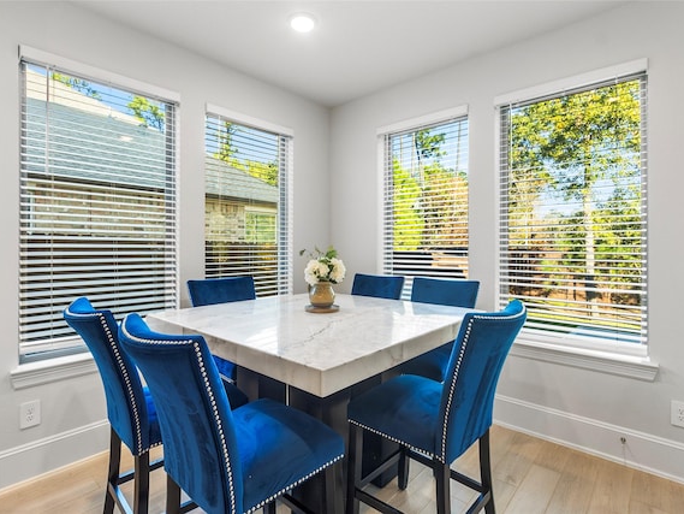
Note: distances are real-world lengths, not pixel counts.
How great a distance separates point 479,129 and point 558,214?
0.86 metres

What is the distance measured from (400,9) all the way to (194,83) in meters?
1.57

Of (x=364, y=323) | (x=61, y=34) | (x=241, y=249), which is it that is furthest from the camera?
(x=241, y=249)

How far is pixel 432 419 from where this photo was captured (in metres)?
1.40

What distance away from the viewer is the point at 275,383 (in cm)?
186

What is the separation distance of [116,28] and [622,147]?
10.7ft

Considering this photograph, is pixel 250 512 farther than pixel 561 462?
No

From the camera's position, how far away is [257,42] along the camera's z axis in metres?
2.70

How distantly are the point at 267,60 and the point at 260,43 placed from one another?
0.79 ft

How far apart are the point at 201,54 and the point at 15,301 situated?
2068mm

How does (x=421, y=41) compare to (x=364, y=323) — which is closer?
(x=364, y=323)

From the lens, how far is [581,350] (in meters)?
2.40

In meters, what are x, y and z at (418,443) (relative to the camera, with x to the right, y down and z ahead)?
(0.28, 0.67, 1.37)

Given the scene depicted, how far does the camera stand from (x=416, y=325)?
1720mm

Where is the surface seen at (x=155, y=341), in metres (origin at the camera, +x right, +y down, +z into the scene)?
(-0.46, 0.21, 0.94)

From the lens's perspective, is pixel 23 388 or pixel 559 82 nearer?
pixel 23 388

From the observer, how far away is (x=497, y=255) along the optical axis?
2.81 m

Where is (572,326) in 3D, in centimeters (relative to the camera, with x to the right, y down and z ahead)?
(153, 46, 252)

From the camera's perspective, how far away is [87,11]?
232 cm

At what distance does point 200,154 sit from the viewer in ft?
9.44

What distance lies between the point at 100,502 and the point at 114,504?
295mm

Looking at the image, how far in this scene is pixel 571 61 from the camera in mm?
2450

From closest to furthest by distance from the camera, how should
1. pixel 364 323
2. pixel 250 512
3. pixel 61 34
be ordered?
pixel 250 512, pixel 364 323, pixel 61 34
